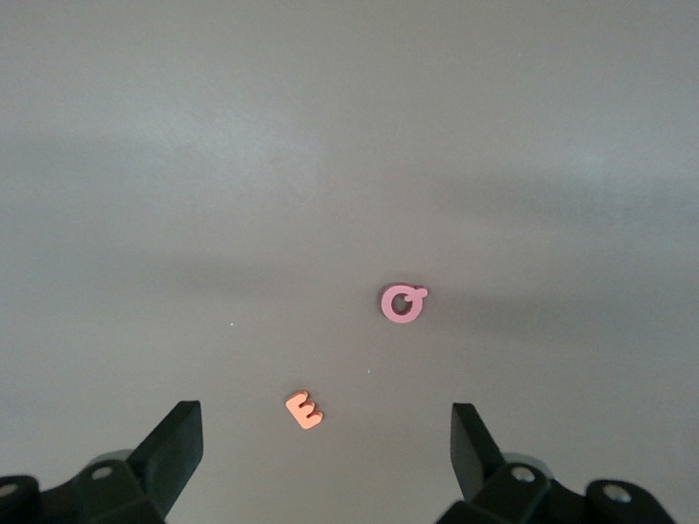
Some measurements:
Does the spot at pixel (155,311) sit beyond the 80 cm mark from the camera? (Y/N)
N
How far from the spot at pixel (63,190) is the spot at pixel (677,78)? Tell me briefly.
I get 48.1 cm.
Of the spot at pixel (63,190) and the spot at pixel (677,78), which lies nearer to the camera? Tell me briefly.
Looks like the spot at pixel (677,78).
Can you tell how far the spot at pixel (351,170) is from the camera? Tell me briefly.
Roughly 33.0 cm from the viewpoint.
What's the z-distance of the spot at pixel (315,343) from the camera? Tell me briefly.
That's 36.5 cm.
